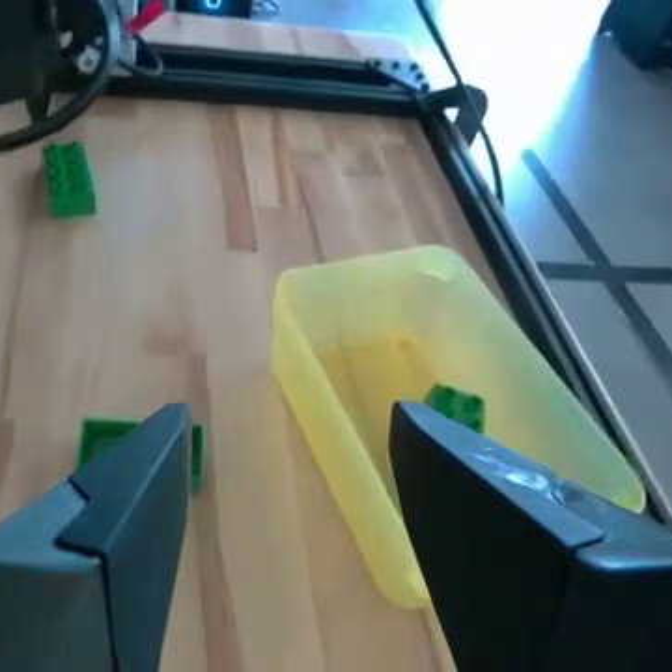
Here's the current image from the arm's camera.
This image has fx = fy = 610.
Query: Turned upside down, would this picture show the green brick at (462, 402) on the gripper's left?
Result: yes
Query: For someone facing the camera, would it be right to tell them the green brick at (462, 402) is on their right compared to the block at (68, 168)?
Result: no
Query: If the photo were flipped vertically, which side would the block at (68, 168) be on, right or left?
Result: left
